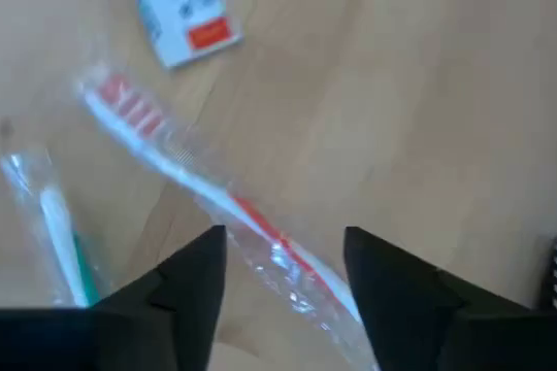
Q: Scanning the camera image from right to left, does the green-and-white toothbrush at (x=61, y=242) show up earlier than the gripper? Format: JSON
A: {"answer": "no"}
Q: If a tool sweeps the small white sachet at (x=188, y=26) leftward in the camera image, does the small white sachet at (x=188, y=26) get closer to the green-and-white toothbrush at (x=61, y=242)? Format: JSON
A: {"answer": "yes"}
